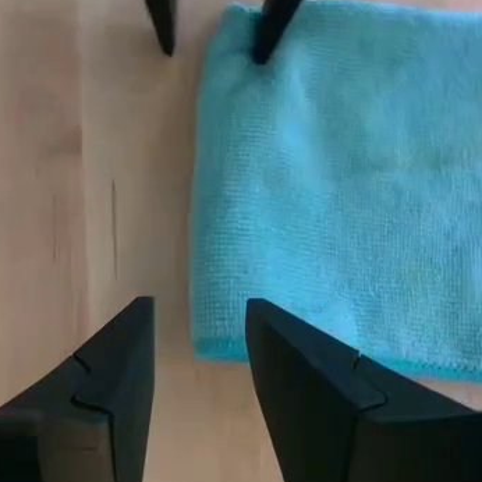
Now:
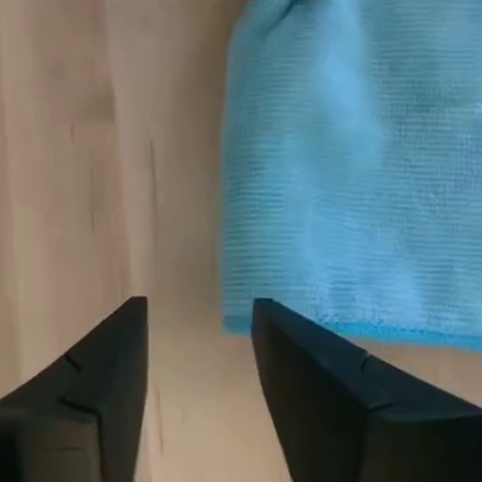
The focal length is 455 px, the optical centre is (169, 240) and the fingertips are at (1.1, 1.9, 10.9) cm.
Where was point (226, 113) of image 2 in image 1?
[195, 161]
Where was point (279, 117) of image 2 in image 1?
[246, 165]
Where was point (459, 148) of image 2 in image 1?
[382, 205]
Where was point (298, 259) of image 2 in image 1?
[262, 287]
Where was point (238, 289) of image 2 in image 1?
[212, 312]
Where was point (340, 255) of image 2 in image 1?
[294, 286]
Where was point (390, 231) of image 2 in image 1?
[331, 269]
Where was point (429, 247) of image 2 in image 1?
[360, 284]
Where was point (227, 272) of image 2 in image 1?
[201, 297]
